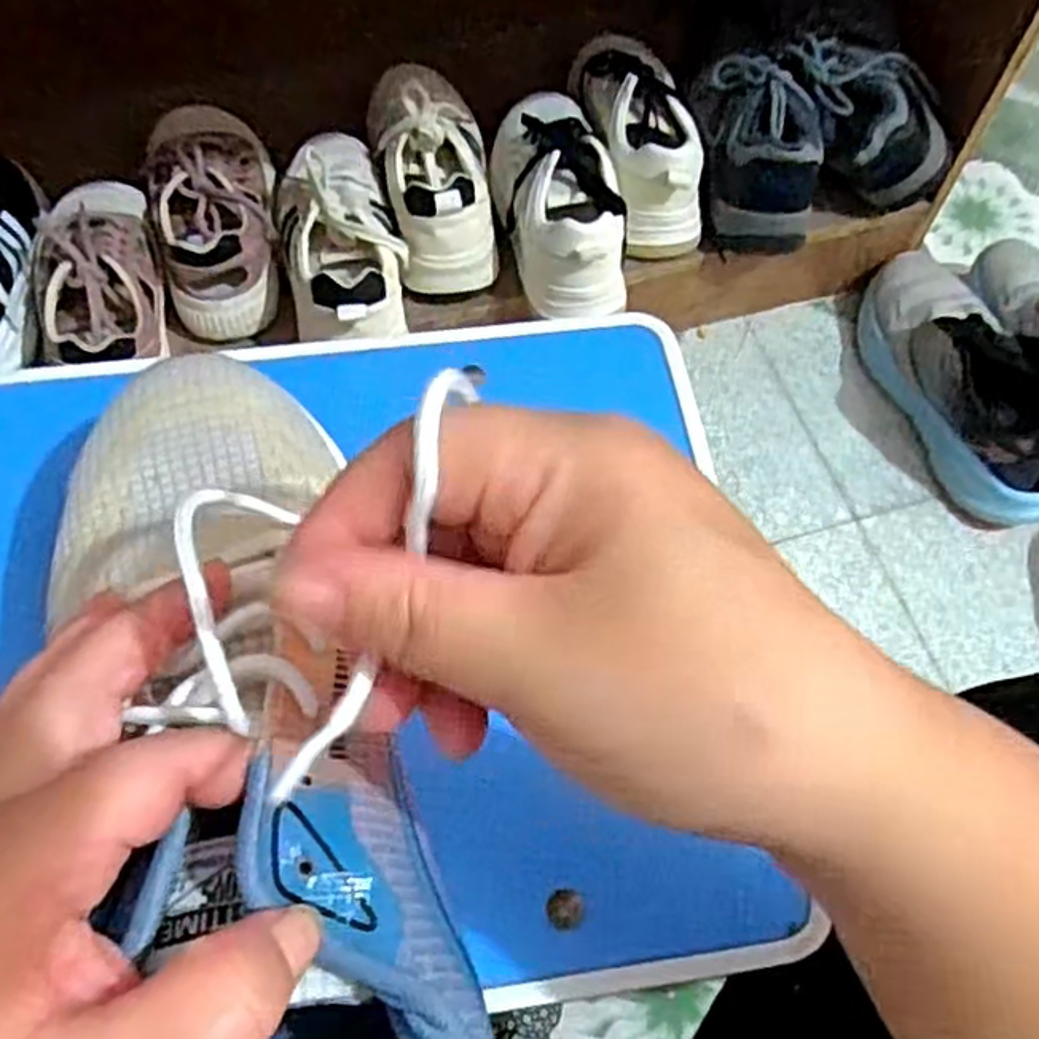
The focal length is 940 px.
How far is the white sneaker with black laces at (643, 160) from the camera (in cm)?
85.1
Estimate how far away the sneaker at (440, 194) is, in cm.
81.0
